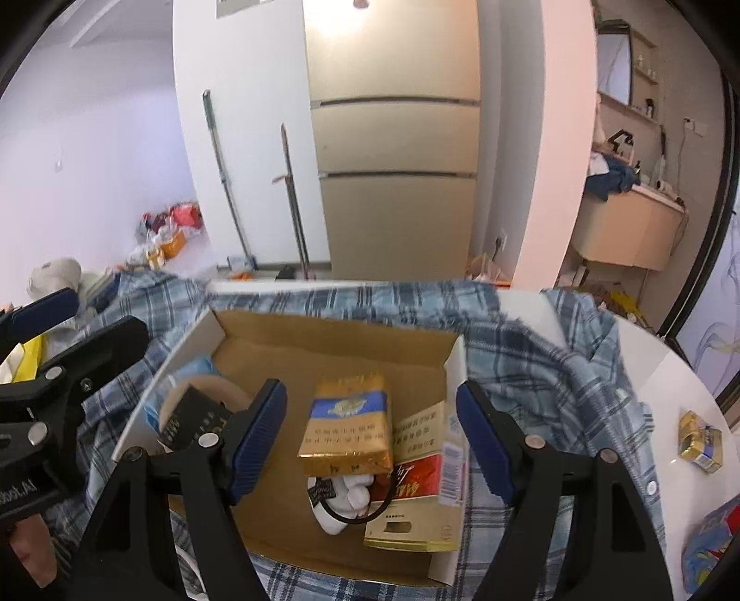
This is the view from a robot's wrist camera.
Operator: If I'm looking through this camera, how far away is the blue plaid shirt at 532,342, in centimeters? Return JSON.
Robot: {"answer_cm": 21.7}
Operator: the depth at the spot at pixel 494,185, in centimeters? Return JSON.
Robot: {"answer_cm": 127.8}
Operator: What is the true 3D distance from the white sock at 347,499 to the black tissue pack at 194,421, in centimeters? Return JSON.
Robot: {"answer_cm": 10.8}
Operator: i need the depth for the white sock at 347,499
[centimeters] Return JSON.
Robot: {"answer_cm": 14.0}
Operator: depth of the open cardboard box at 333,347
[centimeters] Return JSON.
Robot: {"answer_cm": 25.4}
Operator: quick check: the spot at pixel 179,200 or the spot at pixel 575,443 closer to cam? Return JSON.
Robot: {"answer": "spot at pixel 575,443"}
Operator: Taking 8cm as the threshold, is the black tissue pack at 194,421 beyond it from the camera? Return JSON.
Robot: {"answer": true}
Operator: Along the viewing direction, how far away is the spot at pixel 423,342, in centimeters? Return JSON.
Robot: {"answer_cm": 23.2}
